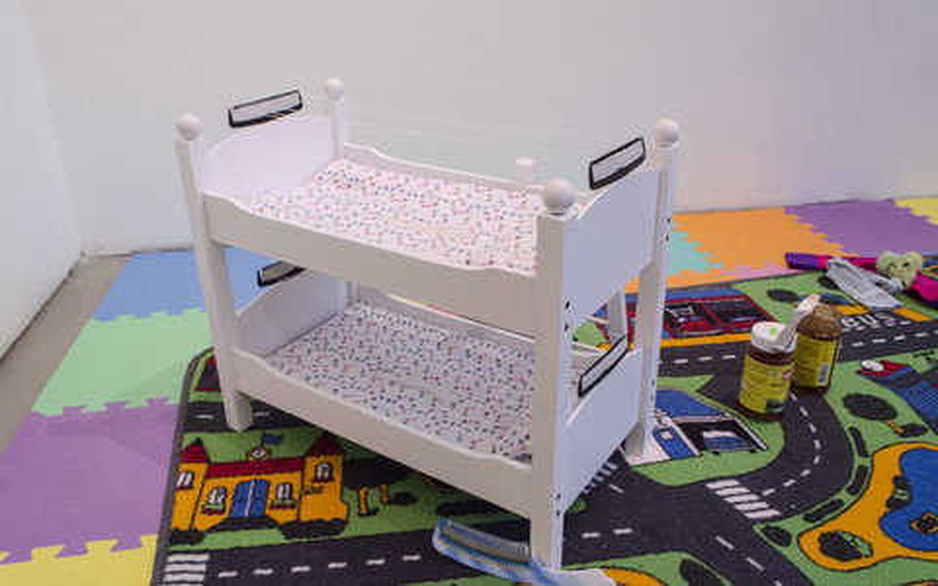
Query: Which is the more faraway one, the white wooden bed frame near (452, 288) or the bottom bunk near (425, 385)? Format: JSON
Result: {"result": "bottom bunk"}
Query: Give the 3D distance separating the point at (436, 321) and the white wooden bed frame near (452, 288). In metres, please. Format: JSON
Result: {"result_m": 0.4}
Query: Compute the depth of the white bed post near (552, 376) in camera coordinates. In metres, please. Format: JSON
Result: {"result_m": 1.2}
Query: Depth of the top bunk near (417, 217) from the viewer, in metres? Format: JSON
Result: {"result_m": 1.4}
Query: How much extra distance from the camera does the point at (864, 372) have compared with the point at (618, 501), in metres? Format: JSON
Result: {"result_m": 0.3}
